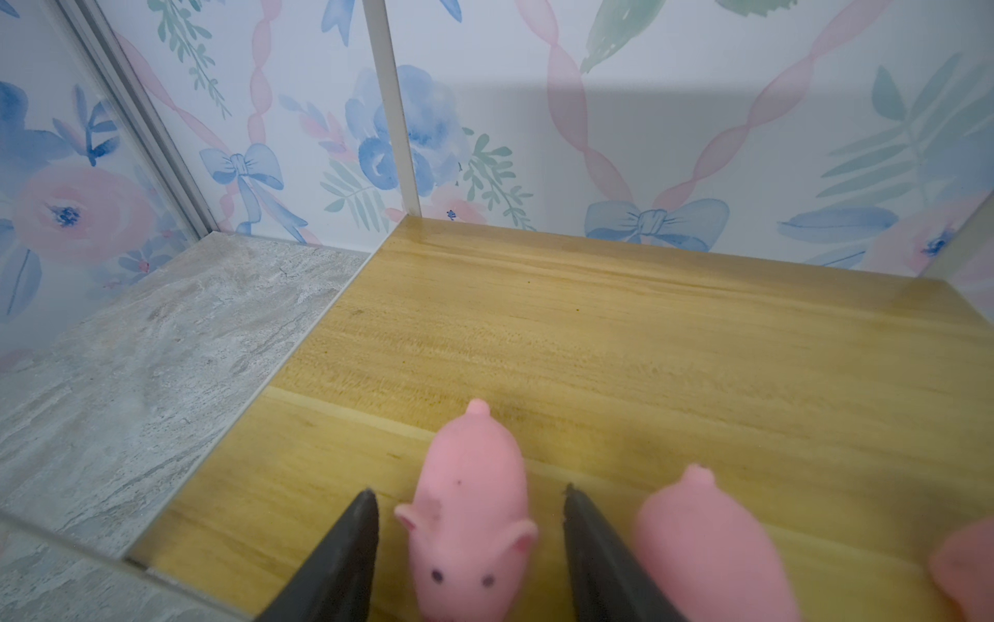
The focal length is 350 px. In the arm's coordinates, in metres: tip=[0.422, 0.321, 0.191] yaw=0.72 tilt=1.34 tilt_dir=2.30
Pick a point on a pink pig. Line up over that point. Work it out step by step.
Pink pig: at (474, 532)
Going straight down, the gripper lands at: (466, 509)
Offset right in the picture: about 0.003 m
Offset up in the picture: about -0.010 m
Picture right, in the arm's axes = (cos(yaw), sin(yaw)) = (cos(0.72), sin(0.72)) = (0.752, 0.659)
Picture up, in the arm's axes = (-sin(yaw), cos(yaw)) = (-0.659, 0.752)
Move = offset right * picture right + offset up * picture up = 0.003 * (0.752, 0.659) + (-0.010) * (-0.659, 0.752) = (0.009, -0.006) m
New position = tip + move = (0.422, 0.321) + (0.009, -0.006) = (0.431, 0.315) m
Length of the move = sqrt(0.009^2 + (-0.006)^2) = 0.011 m
Lined up already (within 0.02 m)? 0.011 < 0.02, so yes
